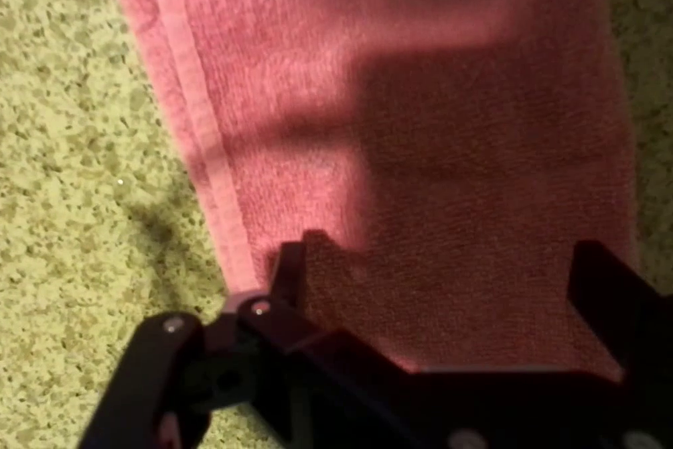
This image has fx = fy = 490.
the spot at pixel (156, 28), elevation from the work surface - 0.000 metres
